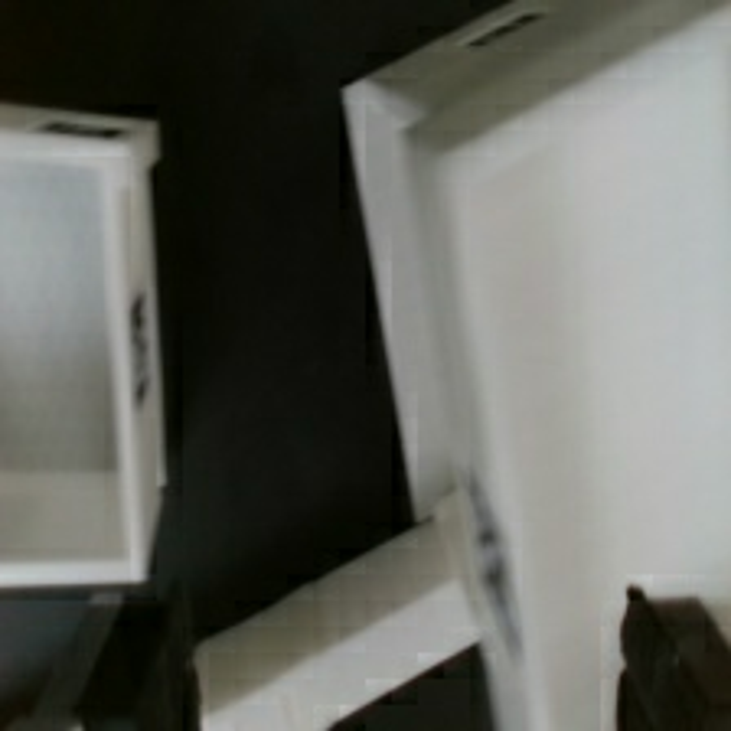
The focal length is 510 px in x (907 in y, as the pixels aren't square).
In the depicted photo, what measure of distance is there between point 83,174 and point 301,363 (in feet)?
0.29

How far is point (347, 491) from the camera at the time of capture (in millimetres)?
229

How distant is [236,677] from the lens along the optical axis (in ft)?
0.71

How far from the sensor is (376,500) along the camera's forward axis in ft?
0.76

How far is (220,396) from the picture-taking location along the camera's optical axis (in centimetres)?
21.1

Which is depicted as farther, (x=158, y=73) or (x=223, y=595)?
(x=223, y=595)

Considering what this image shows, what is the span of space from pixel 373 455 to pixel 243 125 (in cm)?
9.5

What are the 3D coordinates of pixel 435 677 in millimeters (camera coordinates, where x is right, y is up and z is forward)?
(32, -88, 254)

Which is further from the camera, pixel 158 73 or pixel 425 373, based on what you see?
pixel 425 373

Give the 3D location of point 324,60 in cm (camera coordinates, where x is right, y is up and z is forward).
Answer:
(-1.7, 6.4, 19.5)

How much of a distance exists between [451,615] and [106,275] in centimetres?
16.0

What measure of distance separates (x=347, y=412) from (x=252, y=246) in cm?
5.6

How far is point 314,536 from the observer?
0.755ft

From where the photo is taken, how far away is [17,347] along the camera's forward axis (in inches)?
7.61

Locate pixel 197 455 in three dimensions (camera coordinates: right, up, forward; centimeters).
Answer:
(-7.2, -2.2, 21.4)

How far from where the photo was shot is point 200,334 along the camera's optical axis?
0.20m

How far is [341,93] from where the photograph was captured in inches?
7.81

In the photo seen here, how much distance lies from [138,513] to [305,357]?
7.2 centimetres

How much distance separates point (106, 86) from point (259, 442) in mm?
94

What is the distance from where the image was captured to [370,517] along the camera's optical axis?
23.3cm

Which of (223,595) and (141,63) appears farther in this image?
(223,595)
